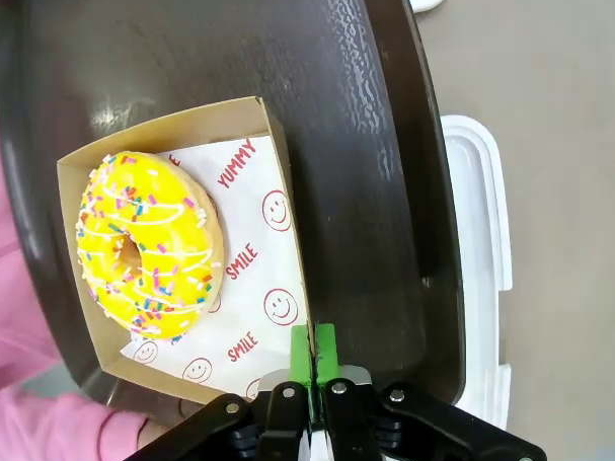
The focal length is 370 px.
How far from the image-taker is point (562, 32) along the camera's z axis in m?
0.278

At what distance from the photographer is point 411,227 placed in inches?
6.41

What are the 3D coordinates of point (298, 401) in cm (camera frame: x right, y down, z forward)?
(-0.3, 4.8, 9.6)

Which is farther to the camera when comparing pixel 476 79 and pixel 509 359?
pixel 509 359

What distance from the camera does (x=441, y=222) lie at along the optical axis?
14.7 centimetres

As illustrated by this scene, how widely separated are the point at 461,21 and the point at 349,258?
29.2 cm

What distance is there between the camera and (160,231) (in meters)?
0.150

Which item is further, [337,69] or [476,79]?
[476,79]

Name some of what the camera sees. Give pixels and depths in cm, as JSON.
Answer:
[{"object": "dark serving tray", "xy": [370, 140], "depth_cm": 15.8}, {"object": "cardboard tray", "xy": [254, 251], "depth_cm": 16.8}, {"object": "yellow sprinkled donut", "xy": [147, 244], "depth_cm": 15.2}]

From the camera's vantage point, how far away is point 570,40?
27.8 centimetres

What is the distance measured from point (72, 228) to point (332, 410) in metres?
0.167

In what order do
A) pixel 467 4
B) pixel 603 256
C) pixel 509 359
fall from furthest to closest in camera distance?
1. pixel 509 359
2. pixel 603 256
3. pixel 467 4

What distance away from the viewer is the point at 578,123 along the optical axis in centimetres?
30.0

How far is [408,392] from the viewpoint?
0.320 feet

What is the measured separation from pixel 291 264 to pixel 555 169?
1.043 feet

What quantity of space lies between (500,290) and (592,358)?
203 mm

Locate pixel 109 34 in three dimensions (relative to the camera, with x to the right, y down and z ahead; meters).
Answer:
(-0.117, -0.117, 0.174)

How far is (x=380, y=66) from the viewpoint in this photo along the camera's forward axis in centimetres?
14.9
